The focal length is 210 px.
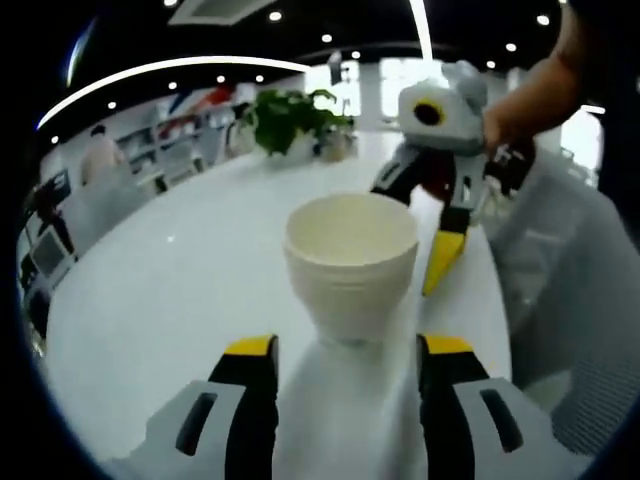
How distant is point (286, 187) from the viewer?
51.3 cm

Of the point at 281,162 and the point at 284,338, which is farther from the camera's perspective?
the point at 281,162

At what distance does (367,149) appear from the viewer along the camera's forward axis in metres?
0.901

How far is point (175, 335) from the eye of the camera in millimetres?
167

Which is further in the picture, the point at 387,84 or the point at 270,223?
the point at 387,84

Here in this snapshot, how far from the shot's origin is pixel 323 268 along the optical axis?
9.3 cm

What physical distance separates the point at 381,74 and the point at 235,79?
4.003 m

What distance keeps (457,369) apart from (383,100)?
5.785 m

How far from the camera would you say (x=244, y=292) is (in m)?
0.225

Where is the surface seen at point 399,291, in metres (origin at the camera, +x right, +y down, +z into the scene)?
(0.031, 0.024, 0.110)

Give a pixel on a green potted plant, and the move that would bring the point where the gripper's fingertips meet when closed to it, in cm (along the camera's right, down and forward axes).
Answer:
(285, 115), offset (-17.1, -45.1, 42.3)

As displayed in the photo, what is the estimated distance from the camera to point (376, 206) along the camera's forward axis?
0.429 ft

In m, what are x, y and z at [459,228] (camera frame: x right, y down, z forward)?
(0.087, -0.013, 0.141)

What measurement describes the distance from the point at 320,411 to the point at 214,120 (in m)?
6.055

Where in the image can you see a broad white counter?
[150, 300]

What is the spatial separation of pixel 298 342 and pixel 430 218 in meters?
0.286

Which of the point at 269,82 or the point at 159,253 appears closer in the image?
the point at 159,253

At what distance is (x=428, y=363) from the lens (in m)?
0.076

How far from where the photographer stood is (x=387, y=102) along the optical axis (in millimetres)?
4375
